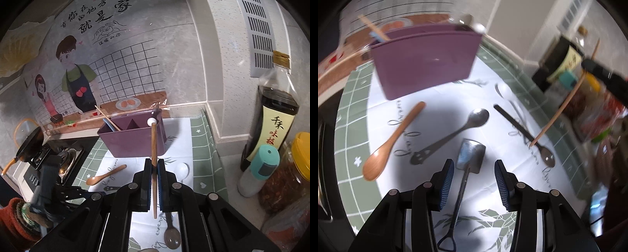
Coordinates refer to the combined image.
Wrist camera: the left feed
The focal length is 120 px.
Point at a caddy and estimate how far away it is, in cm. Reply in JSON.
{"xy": [134, 139], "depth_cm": 31.1}
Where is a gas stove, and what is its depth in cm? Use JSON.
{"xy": [64, 157], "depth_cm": 40.5}
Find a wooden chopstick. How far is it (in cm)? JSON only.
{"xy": [154, 147], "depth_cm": 13.1}
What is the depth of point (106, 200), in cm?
6.3
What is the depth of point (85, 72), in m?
0.405
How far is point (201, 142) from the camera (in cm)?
33.6
